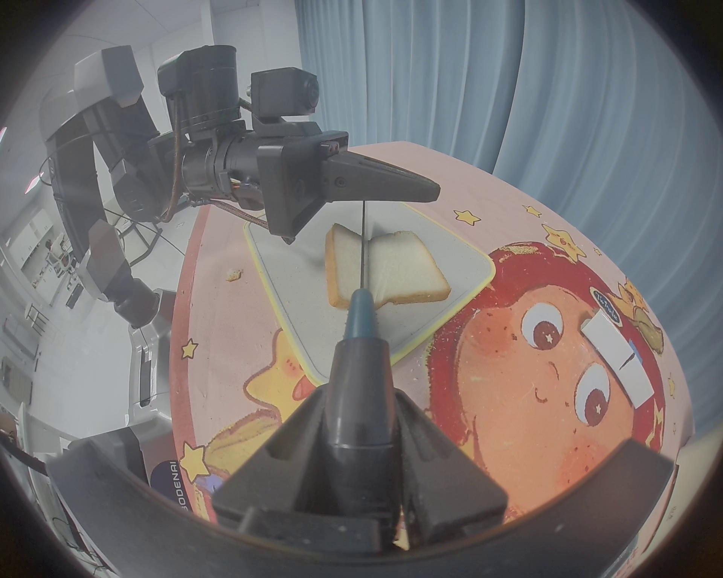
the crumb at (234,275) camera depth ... 18.6 cm
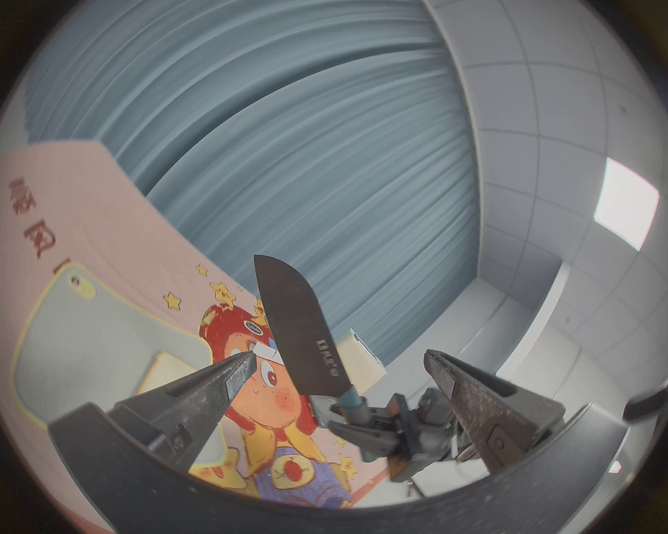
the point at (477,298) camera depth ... 241.6 cm
